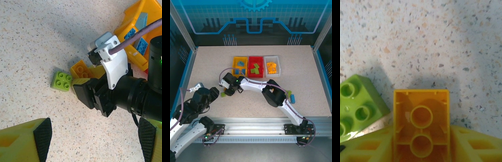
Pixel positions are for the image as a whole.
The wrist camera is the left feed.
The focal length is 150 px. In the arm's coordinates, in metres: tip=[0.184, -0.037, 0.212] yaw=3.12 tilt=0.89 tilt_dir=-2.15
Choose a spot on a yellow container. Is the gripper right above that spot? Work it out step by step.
Yellow container: pixel (151, 3)
Where the gripper would land: (31, 115)
Gap right in the image ≈ 0.269 m
Gap up in the image ≈ 0.297 m
Image right, in the arm's axes = (cos(yaw), sin(yaw)) = (cos(3.12), sin(3.12)) = (-1.000, 0.022)
Image up, in the arm's axes = (-sin(yaw), cos(yaw)) = (-0.022, -1.000)
Move = gap right × image right + gap up × image up = 0.269 × (-1.000, 0.022) + 0.297 × (-0.022, -1.000) = (-0.276, -0.291) m
Target = tip + move = (0.184, -0.037) + (-0.276, -0.291) = (-0.092, -0.328) m
Distance to move = √((-0.276)² + (-0.291)²) = 0.401 m
Lined up (within 0.02 m)? 0.401 ≥ 0.02, so no
